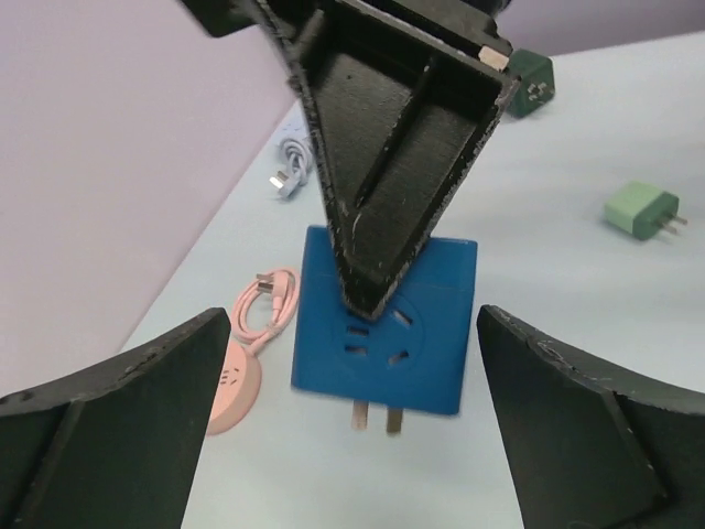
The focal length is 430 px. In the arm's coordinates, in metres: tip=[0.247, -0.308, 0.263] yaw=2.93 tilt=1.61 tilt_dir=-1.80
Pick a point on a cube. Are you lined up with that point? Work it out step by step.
Cube: pixel (386, 332)
Where the gripper would land if lowered straight down: (350, 318)
Offset right in the image ≈ 0.012 m
Offset up in the image ≈ -0.007 m
Image right, in the arm's axes = (cos(yaw), sin(yaw)) = (cos(2.93), sin(2.93)) = (-0.978, 0.210)
Image up, in the arm's axes = (-sin(yaw), cos(yaw)) = (-0.210, -0.978)
Move = offset right × image right + offset up × image up = 0.012 × (-0.978, 0.210) + (-0.007) × (-0.210, -0.978) = (-0.010, 0.009) m
Goal = tip + move = (0.247, -0.308) + (-0.010, 0.009) = (0.237, -0.299) m
Distance to move = √((-0.010)² + 0.009²) = 0.013 m
Lined up (within 0.02 m)? 0.013 < 0.02, so yes
